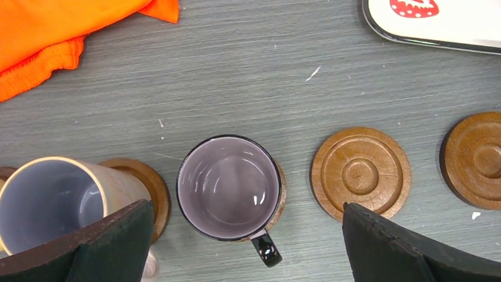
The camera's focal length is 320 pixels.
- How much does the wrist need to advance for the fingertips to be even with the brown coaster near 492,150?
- For the fingertips to be even with the brown coaster near 492,150, the arm must advance 0.162 m.
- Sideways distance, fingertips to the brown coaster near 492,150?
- The side offset from the fingertips to the brown coaster near 492,150 works out to 0.270 m to the right.
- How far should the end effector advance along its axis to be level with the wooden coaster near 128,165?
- The wooden coaster near 128,165 lies ahead of the gripper tips, along the gripper axis, by 0.150 m.
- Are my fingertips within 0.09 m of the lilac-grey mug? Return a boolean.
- False
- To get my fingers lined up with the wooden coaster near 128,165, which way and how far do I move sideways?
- The arm's lateral step to align the jaws with the wooden coaster near 128,165 is 0.135 m to the left.
